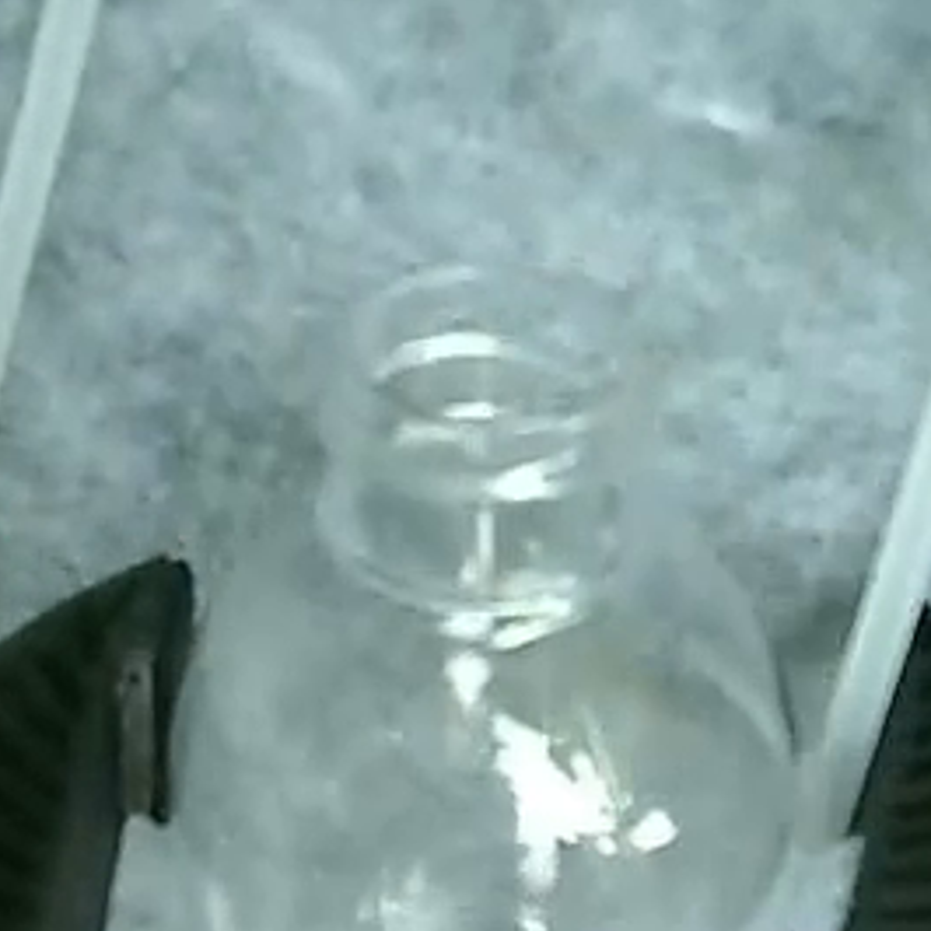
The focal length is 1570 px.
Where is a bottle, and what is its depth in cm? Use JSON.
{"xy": [481, 740], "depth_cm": 11.5}
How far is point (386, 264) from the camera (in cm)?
11.3
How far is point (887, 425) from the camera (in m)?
0.116
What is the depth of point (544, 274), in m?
0.112
